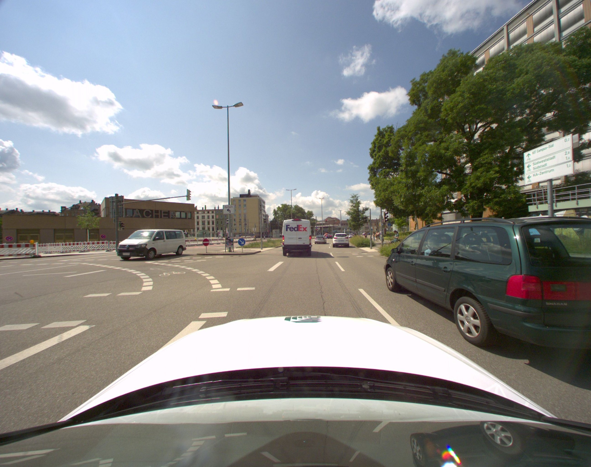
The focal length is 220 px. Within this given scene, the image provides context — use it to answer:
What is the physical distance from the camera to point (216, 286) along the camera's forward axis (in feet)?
21.4

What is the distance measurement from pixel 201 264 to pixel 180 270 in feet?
5.24

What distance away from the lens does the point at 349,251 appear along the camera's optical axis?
19.5 meters

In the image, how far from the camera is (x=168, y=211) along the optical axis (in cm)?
3903

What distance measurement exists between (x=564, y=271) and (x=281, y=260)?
453 inches

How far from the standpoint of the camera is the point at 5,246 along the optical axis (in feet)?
54.7

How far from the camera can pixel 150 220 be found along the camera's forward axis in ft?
121

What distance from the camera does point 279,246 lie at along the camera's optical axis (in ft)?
87.5

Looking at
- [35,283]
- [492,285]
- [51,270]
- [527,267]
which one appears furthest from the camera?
[51,270]

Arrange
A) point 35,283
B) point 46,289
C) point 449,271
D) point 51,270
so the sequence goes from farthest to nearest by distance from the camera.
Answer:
point 51,270, point 35,283, point 46,289, point 449,271

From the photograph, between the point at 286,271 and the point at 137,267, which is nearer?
the point at 286,271

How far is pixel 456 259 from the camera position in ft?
11.2

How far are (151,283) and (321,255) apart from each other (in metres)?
10.6

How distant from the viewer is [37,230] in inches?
1123

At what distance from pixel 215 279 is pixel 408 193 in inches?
377

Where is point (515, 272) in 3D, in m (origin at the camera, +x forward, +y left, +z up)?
(2.44, -2.38, -0.44)

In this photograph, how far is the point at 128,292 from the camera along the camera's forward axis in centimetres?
585

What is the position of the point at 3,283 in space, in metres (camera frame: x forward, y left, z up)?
(7.24, 9.69, -1.65)

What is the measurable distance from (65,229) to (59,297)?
117 feet

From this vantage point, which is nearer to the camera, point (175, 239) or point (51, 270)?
point (51, 270)

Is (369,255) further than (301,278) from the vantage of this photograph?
Yes

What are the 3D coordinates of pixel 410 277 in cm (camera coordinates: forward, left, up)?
(466, -234, -95)

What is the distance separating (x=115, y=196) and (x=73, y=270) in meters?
18.0
